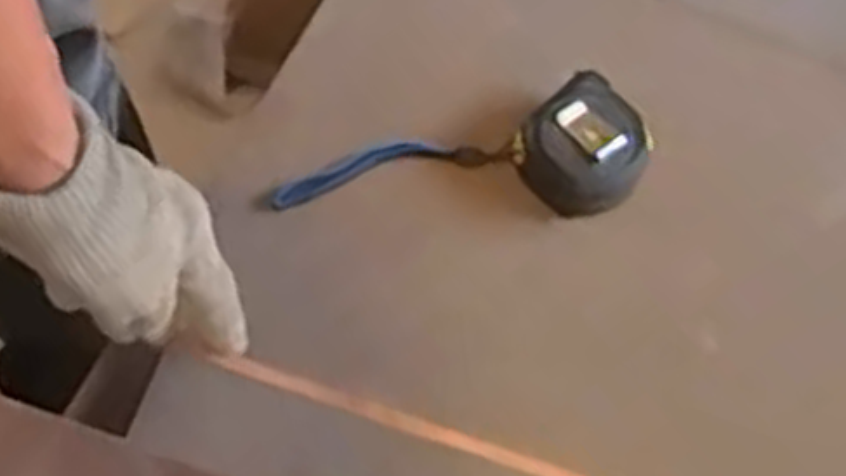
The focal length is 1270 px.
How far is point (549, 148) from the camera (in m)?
0.66
